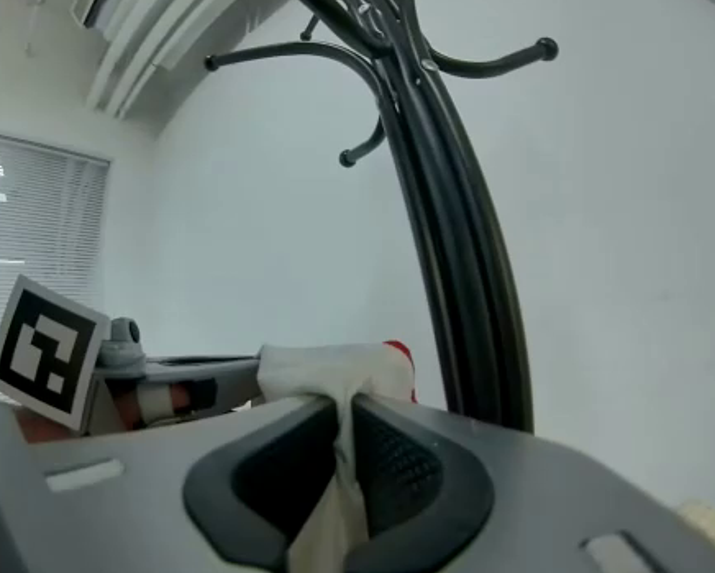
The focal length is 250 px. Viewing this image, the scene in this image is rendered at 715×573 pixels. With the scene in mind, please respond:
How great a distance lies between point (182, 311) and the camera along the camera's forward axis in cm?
102.2

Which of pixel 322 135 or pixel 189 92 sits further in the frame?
pixel 189 92

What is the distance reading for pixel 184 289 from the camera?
1012 mm

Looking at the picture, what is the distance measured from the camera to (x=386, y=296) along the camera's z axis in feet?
1.891

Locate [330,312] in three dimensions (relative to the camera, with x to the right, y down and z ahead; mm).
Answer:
(-71, 69, 646)

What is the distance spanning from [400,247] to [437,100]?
429mm

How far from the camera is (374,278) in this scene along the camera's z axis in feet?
1.934

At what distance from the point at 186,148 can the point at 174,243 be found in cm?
53.9

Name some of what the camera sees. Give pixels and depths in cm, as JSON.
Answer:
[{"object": "black coat stand", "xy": [456, 212], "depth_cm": 13.4}]

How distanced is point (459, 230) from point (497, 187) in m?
0.437

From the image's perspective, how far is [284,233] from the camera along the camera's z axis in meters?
0.718

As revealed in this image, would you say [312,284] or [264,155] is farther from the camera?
[264,155]

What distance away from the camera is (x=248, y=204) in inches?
31.40

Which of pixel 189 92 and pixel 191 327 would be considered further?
pixel 189 92

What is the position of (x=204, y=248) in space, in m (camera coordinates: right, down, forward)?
(-0.644, -0.154, 0.928)

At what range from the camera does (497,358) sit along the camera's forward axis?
0.126m

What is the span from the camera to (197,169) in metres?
0.984

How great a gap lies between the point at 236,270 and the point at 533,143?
3.067 feet
